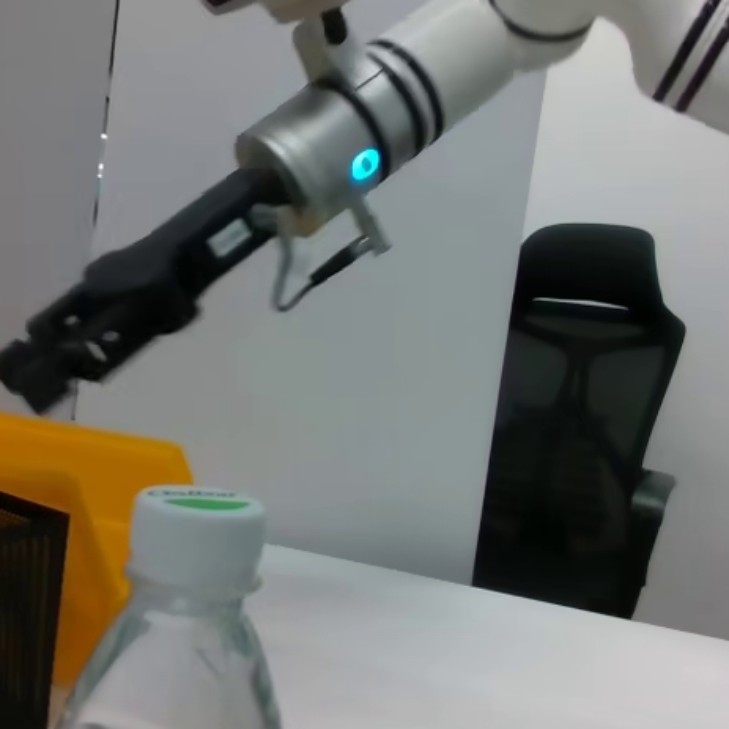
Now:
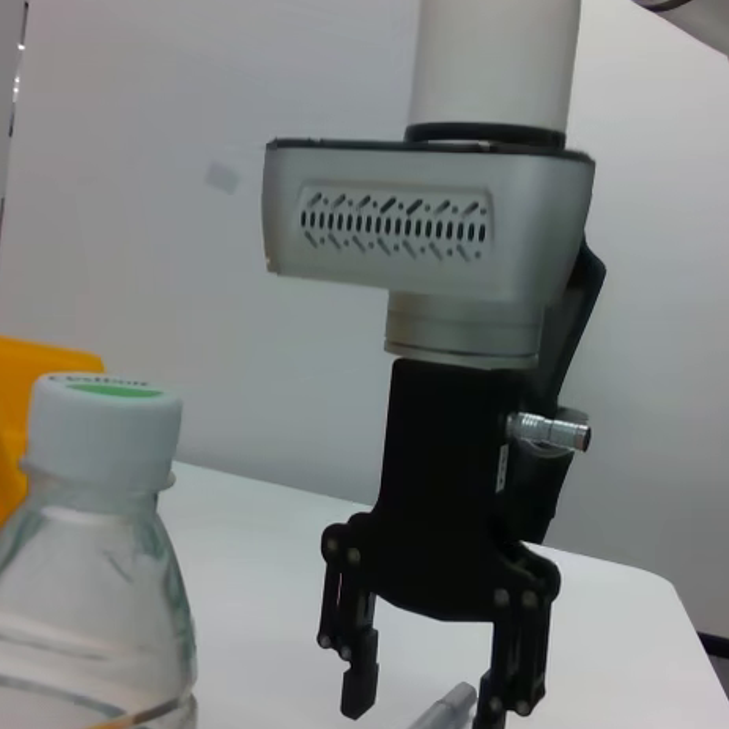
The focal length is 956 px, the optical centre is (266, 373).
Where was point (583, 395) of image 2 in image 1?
[670, 455]
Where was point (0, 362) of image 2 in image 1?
[89, 453]
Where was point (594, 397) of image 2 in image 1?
[680, 457]
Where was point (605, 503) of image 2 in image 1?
[701, 567]
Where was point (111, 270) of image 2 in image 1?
[188, 356]
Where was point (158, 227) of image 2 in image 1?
[232, 313]
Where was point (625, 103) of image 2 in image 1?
[694, 160]
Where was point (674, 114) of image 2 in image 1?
out of view
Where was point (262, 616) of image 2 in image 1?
[347, 697]
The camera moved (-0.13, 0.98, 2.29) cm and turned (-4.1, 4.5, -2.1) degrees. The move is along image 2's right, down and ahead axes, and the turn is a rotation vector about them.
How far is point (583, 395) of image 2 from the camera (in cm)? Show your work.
Same point in image 1: (670, 455)
Lens distortion: small
With the camera's turn undone = (670, 455) rotated by (4.1, -4.5, 2.1) degrees = (581, 398)
Parallax in y = 398 - 395 = 3 px, too small to triangulate
Estimated depth ≈ 242.5 cm
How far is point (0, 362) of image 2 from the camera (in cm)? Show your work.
Same point in image 1: (89, 453)
Lens distortion: small
With the camera's turn undone = (89, 453) rotated by (4.1, -4.5, 2.1) degrees = (9, 377)
Parallax in y = 377 - 362 = 15 px
Pixels from centre = 377 - 373 = 4 px
Depth = (focal length * move down - pixels from centre * move ahead) / parallax = (956 * 0.98 - 4 * 2.29) / 15 = (936.88 - 9.16) / 15 = 927.72 / 15 = 61.8 cm
